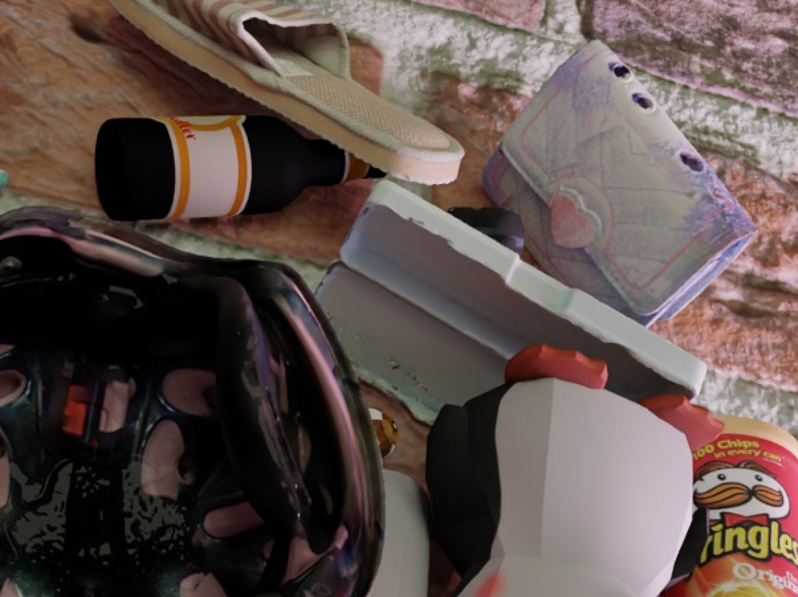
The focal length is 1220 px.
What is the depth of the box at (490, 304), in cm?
66.6
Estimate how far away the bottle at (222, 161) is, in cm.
73.6
